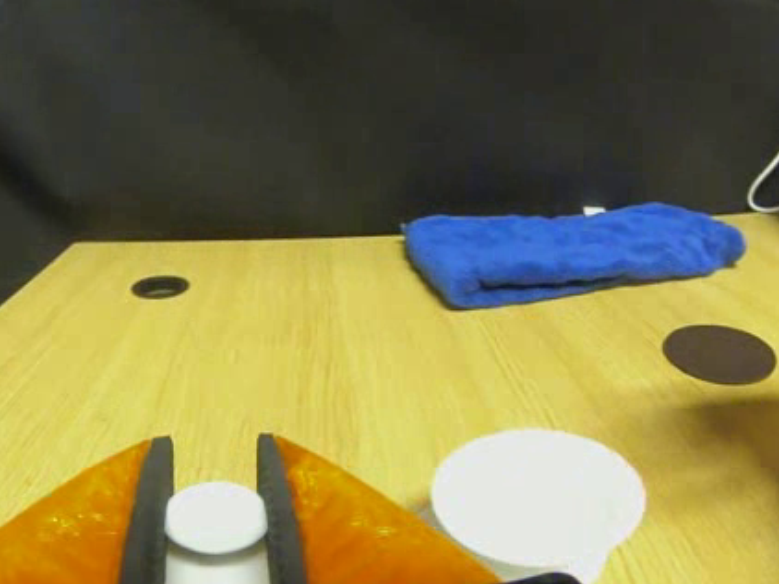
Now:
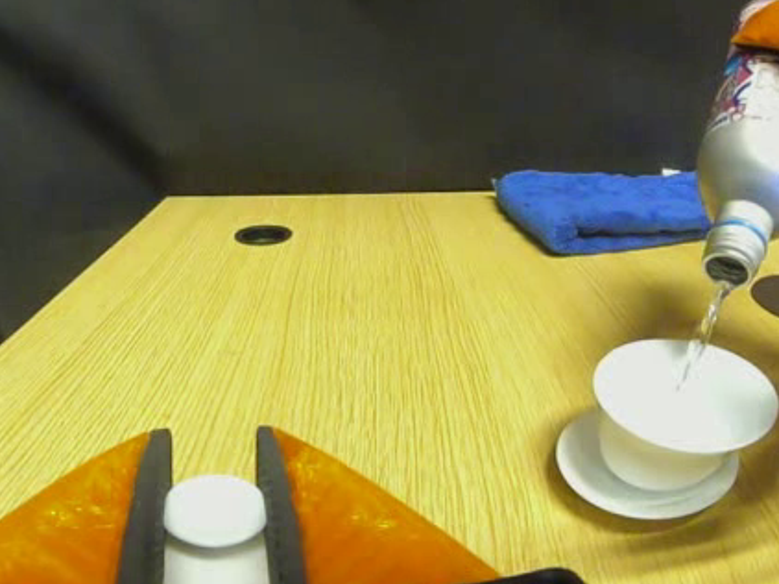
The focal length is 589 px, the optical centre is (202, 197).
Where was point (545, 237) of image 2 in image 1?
[446, 290]
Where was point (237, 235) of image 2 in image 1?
[134, 287]
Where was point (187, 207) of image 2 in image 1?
[91, 254]
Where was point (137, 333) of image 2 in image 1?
[17, 391]
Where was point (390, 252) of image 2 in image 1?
[285, 303]
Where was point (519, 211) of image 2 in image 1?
[424, 261]
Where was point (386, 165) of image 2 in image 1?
[291, 209]
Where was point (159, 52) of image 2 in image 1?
[61, 96]
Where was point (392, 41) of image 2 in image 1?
[295, 84]
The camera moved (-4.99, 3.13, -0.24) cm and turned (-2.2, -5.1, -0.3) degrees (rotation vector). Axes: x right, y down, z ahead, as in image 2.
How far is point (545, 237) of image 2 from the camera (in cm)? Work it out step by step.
In image 1: (446, 290)
Lens distortion: too large to triangulate
Depth by eye ≈ 45.2 cm
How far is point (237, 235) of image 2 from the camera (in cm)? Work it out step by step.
In image 1: (134, 287)
Lens distortion: too large to triangulate
Depth by eye ≈ 57.1 cm
